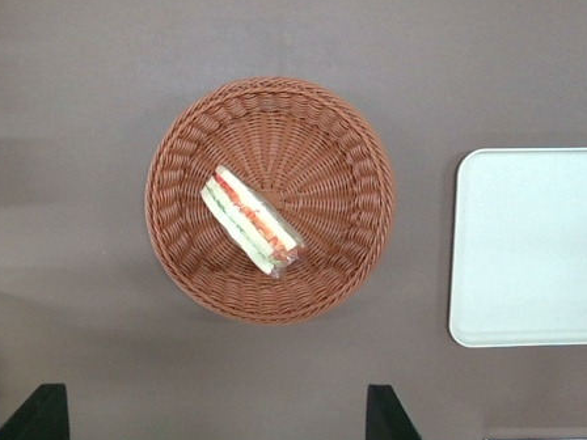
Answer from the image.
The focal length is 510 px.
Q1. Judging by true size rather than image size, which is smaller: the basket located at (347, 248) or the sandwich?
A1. The sandwich

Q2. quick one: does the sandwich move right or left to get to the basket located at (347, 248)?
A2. Right

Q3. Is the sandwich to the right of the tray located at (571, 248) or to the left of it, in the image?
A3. Left

